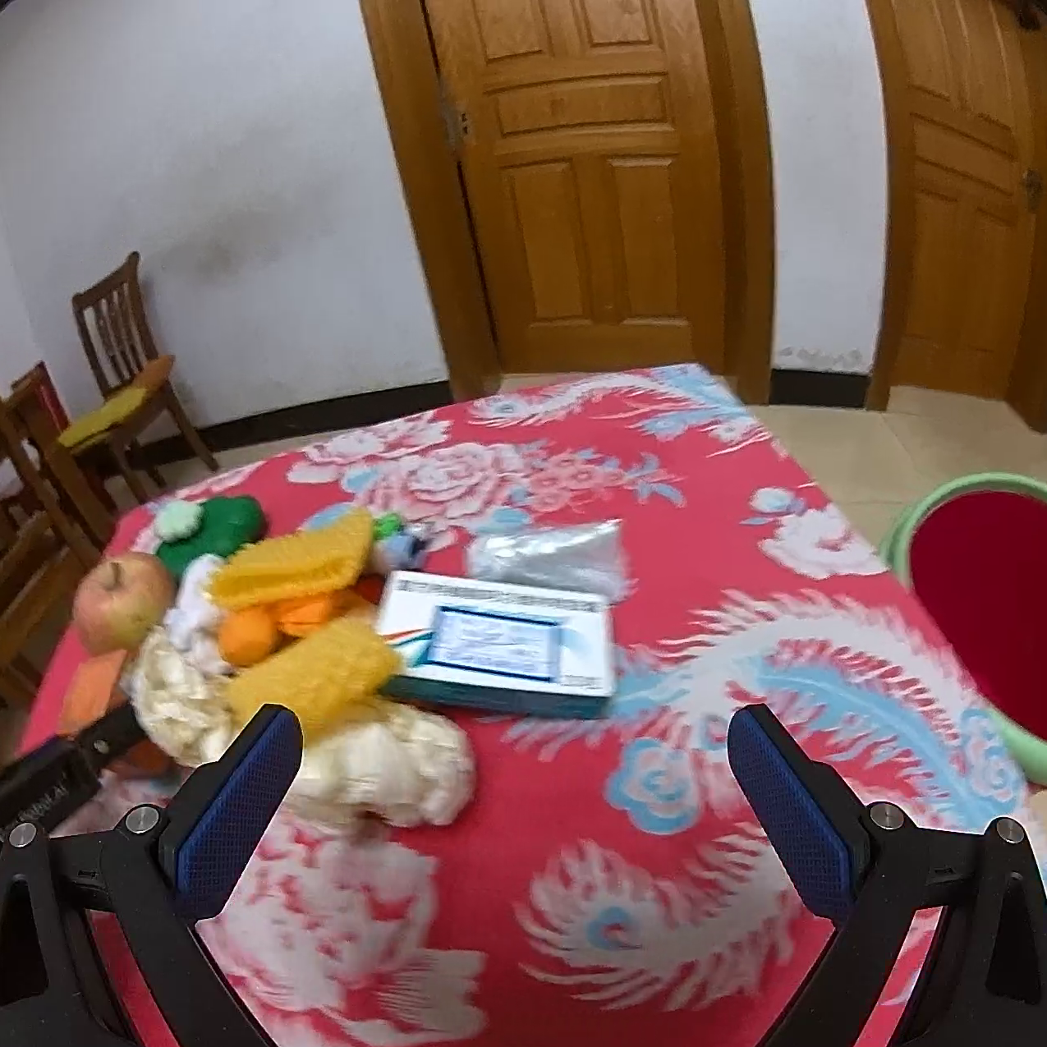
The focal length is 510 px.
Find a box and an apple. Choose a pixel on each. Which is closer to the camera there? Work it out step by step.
Box: at (523, 650), depth ~ 18.6 cm
Apple: at (126, 594), depth ~ 21.7 cm
Comparison: 18.6 < 21.7
Closer to the camera: box
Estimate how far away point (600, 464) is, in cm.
31.3
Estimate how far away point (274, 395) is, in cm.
159.8
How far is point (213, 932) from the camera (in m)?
0.138
